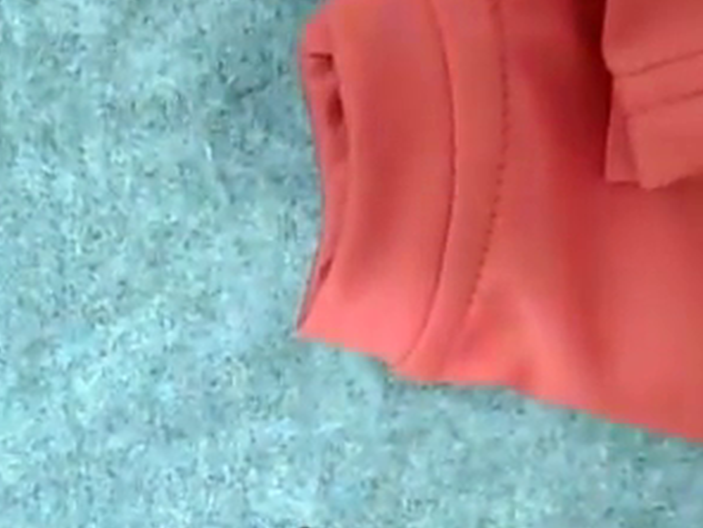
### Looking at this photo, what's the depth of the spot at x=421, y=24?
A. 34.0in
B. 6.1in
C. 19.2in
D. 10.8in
B. 6.1in

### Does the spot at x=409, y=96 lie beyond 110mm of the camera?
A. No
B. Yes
B. Yes

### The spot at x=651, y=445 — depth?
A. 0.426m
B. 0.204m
B. 0.204m

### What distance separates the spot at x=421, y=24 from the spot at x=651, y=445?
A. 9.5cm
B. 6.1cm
A. 9.5cm

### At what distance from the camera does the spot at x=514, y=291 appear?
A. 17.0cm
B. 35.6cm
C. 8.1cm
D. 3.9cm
A. 17.0cm

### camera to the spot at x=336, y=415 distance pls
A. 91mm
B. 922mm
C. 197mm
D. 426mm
C. 197mm

